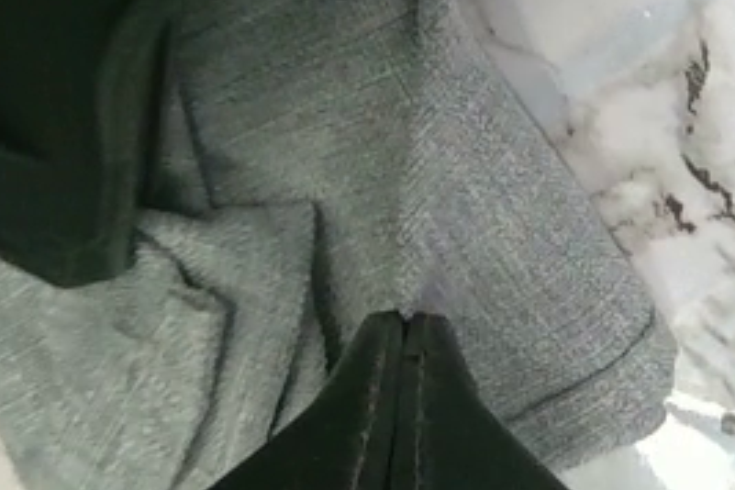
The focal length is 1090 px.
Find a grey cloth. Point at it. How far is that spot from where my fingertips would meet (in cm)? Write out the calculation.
Where the fingertips would meet: at (409, 341), depth ≈ 14.9 cm
Grey cloth: at (350, 172), depth ≈ 15.7 cm
Forward = object depth − fingertip depth = 15.7 − 14.9 = 0.8 cm
Right of the fingertips ≈ -0.9 cm
Down from the fingertips ≈ -2.3 cm
Distance = √(forward² + right² + down²) = √(0.8² + (-0.9)² + (-2.3)²) = 2.6 cm
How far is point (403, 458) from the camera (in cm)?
9.6
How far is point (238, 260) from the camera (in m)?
0.156
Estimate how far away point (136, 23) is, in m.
0.092
